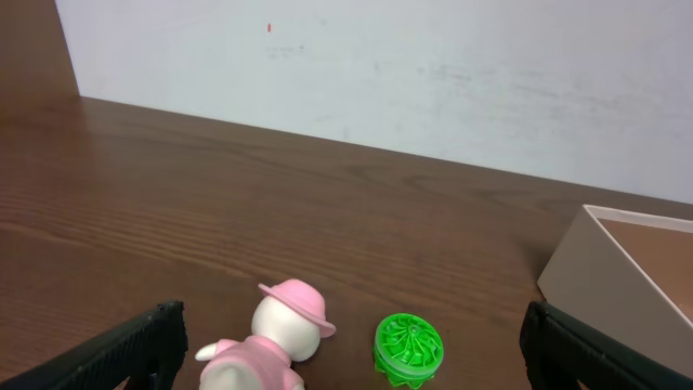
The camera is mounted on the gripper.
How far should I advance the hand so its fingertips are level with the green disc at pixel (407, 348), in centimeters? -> around 10.8 cm
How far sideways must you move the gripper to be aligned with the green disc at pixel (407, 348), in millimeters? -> right: 42 mm
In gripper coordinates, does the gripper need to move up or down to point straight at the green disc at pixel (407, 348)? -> down
